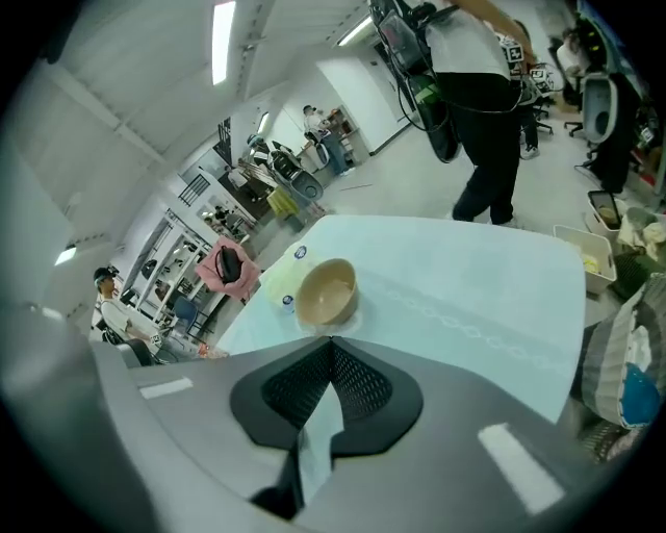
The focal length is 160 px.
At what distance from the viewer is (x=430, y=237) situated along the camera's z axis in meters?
0.235

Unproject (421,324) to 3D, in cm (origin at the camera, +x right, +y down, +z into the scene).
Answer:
(10.8, 7.6, 17.1)

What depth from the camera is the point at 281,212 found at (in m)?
2.816

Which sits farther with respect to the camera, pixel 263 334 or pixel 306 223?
pixel 306 223

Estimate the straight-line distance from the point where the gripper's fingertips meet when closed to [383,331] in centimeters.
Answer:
12.1

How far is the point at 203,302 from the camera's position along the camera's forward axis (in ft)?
9.620

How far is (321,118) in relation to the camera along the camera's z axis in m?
2.861

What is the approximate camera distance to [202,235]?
2.622 m

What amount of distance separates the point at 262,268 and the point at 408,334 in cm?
281.6

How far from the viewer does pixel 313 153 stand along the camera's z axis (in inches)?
148.64

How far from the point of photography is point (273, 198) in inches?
104.21

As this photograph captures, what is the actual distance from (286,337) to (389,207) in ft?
5.498

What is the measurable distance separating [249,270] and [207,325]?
6.807ft

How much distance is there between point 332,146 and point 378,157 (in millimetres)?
1012

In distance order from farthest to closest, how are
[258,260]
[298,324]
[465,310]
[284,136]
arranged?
[284,136]
[258,260]
[298,324]
[465,310]

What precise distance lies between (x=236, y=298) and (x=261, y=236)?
194.4 centimetres

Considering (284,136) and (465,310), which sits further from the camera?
(284,136)

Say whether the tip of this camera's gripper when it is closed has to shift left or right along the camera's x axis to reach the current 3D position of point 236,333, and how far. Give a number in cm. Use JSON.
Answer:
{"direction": "left", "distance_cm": 28.3}

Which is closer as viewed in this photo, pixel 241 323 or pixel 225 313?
pixel 241 323

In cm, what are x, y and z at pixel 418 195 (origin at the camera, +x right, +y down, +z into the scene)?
(87.9, -69.8, 144.7)

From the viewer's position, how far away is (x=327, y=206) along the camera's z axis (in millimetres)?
2673

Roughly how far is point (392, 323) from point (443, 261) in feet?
0.373

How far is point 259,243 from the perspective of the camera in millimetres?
3368

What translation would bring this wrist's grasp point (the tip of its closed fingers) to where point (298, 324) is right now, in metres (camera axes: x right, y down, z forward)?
(-0.063, 0.068, 0.185)

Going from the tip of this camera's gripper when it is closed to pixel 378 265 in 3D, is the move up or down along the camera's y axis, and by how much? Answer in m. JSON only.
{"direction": "up", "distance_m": 0.047}

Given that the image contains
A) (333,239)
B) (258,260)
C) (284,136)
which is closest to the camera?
(333,239)

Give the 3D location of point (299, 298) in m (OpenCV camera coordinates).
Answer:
(-0.061, 0.063, 0.268)
